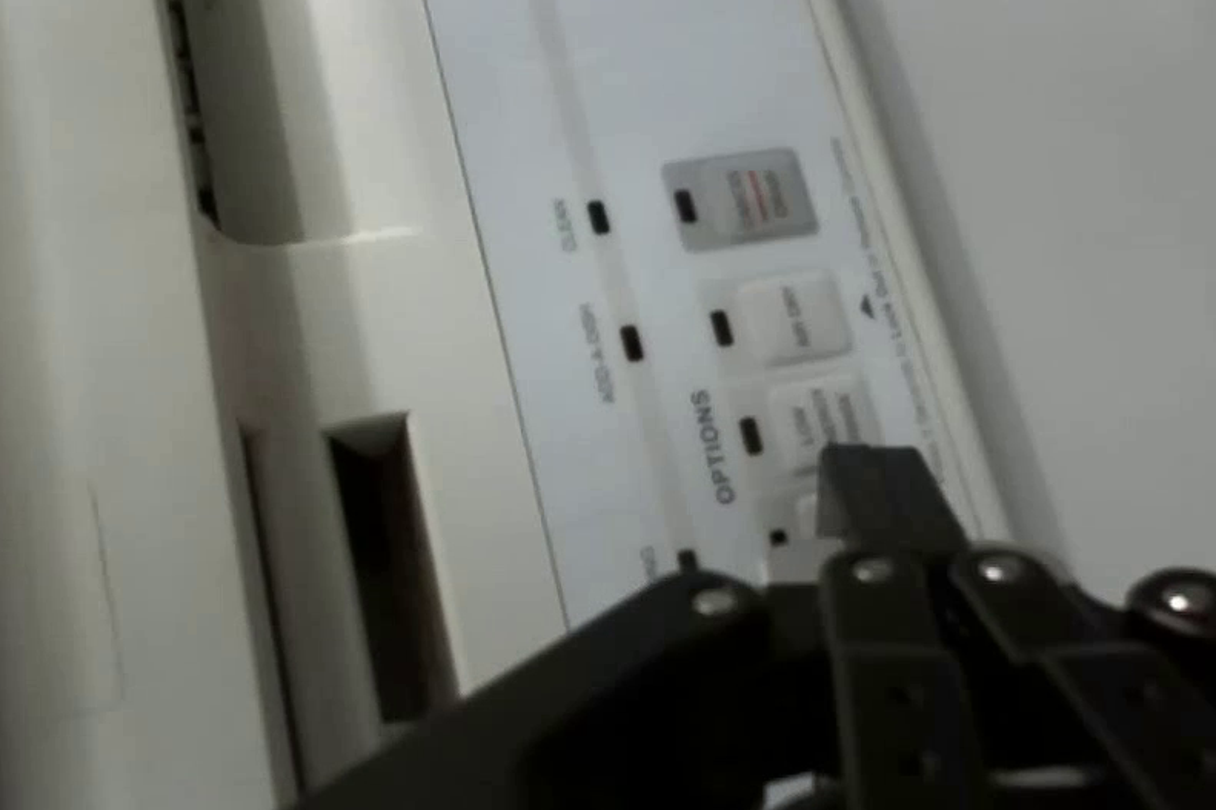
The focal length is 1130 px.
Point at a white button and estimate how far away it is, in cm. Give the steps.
Location: (790, 305)
Edge pixels: (743, 327), (843, 310)
Span in pixels = √((843 − 743)² + (327 − 310)²) = 101 px
Real span ≈ 1.8 cm
Distance from the camera = focal length × real span ÷ span in pixels = 1130 × 1.8 ÷ 101 = 20.1 cm
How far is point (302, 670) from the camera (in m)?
0.148
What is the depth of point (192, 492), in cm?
13.8
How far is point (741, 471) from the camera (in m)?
0.175
